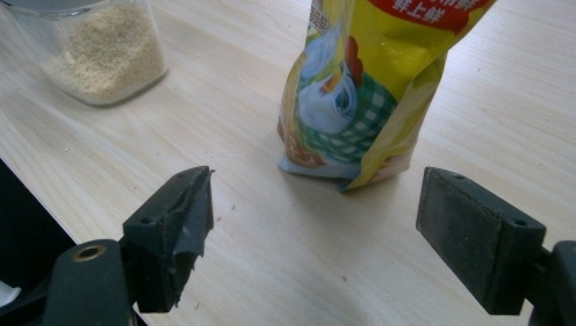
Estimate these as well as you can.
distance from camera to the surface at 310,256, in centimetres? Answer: about 14.6 centimetres
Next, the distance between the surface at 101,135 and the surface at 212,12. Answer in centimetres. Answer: about 18.4 centimetres
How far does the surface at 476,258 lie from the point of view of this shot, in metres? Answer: about 0.075 metres
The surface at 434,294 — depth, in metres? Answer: about 0.135 metres
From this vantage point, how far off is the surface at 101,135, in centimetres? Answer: about 19.6 centimetres
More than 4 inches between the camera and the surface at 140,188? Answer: yes
